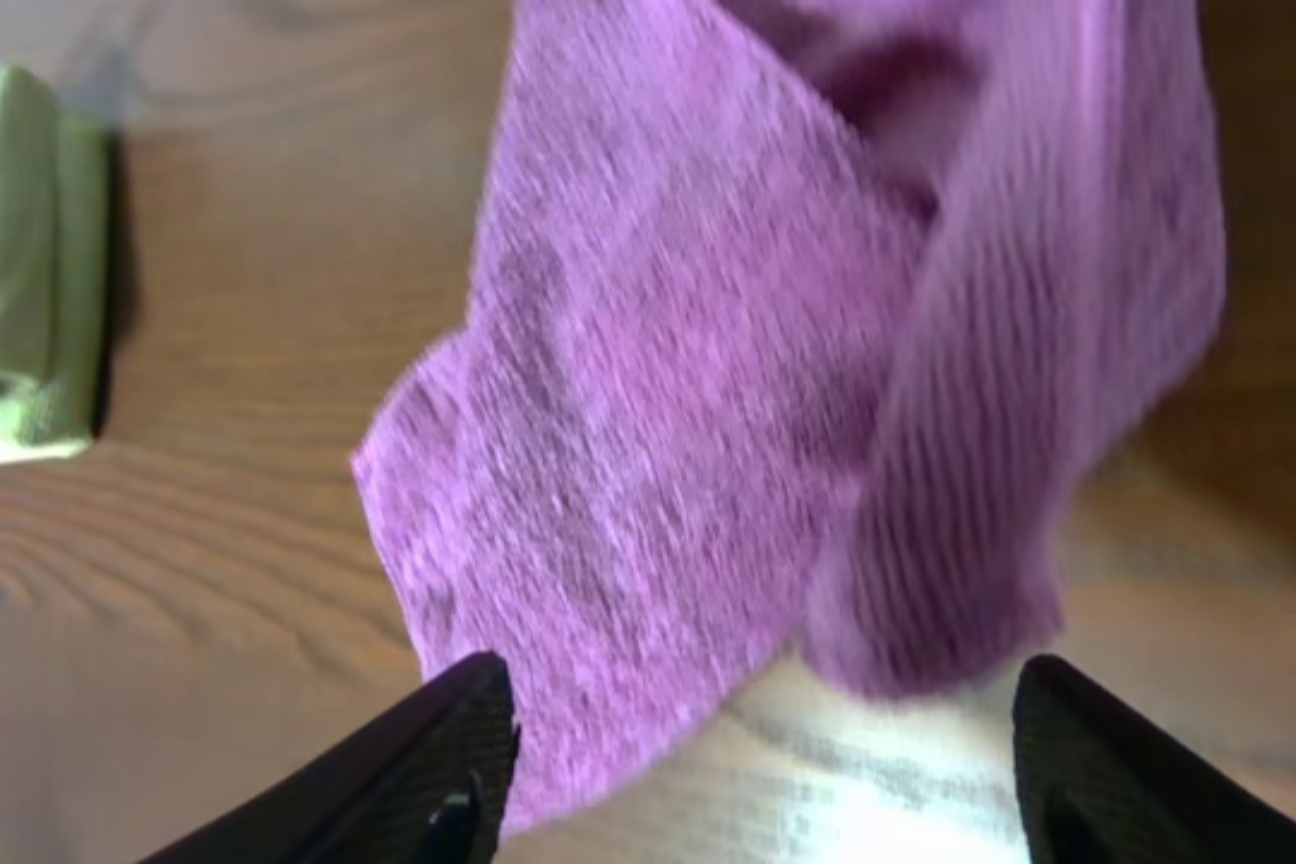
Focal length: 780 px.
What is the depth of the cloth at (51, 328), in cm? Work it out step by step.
Real span ~ 14.0 cm
Opposite edges: (51, 135), (51, 457)
Apparent span = 457 - 135 = 322 px
Depth = focal length * real span / apparent span = 780 * 14.0 / 322 = 33.9 cm
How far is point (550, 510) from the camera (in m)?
0.184
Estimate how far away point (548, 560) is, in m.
0.185
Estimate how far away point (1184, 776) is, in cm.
6.4
